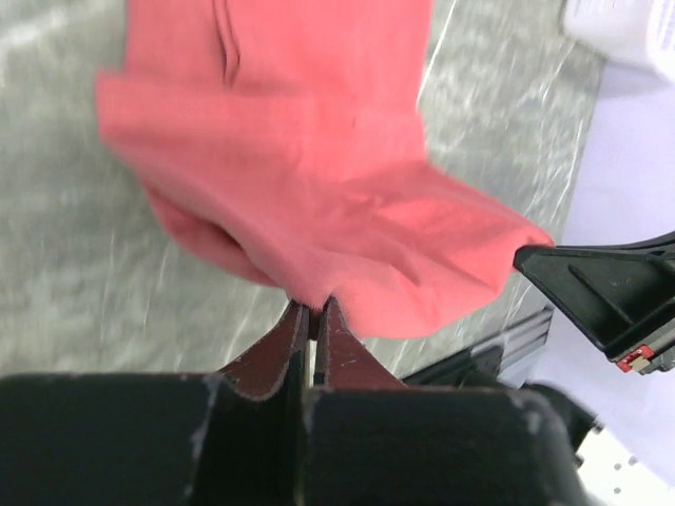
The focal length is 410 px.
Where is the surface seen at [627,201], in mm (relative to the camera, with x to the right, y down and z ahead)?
(448, -83, 628)

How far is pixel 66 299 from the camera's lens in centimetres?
21.5

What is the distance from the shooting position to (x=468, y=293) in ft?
0.790

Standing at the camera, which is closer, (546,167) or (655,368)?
(655,368)

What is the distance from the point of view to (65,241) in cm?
20.8

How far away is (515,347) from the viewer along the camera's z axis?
66.3 centimetres

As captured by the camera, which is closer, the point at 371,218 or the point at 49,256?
the point at 49,256

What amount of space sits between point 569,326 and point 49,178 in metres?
0.774

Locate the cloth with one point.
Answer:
(314, 269)

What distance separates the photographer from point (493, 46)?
15.83 inches

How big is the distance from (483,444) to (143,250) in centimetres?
23.8

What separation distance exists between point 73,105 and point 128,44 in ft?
0.131

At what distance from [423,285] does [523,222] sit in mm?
107

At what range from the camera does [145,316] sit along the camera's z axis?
0.246 m

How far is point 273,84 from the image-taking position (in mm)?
247

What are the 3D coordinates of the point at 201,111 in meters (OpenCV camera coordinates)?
(-0.072, -0.078, 0.222)

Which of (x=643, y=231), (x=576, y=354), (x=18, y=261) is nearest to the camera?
(x=18, y=261)

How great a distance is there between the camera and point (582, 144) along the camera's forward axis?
62.2 centimetres
